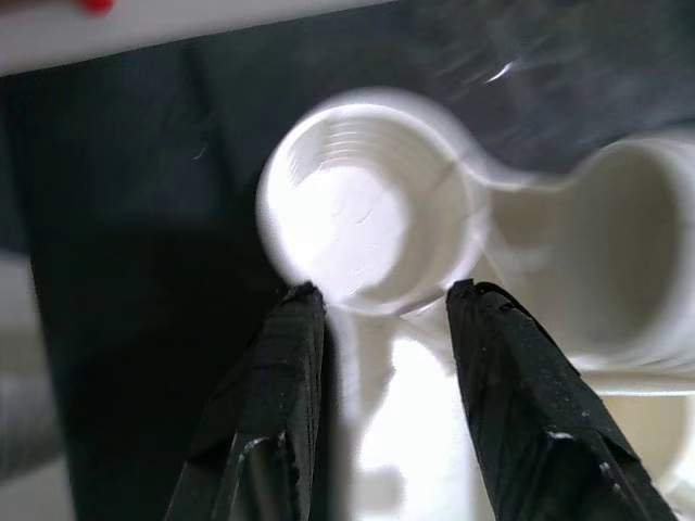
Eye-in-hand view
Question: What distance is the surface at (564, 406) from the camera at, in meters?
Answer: 0.062 m from the camera.

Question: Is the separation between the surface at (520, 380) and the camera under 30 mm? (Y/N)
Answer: N.

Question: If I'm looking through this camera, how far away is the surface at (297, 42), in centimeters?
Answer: 20.4 cm.

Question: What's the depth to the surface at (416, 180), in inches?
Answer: Depth: 6.7 in.

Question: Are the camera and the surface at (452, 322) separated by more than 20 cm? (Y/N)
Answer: N.

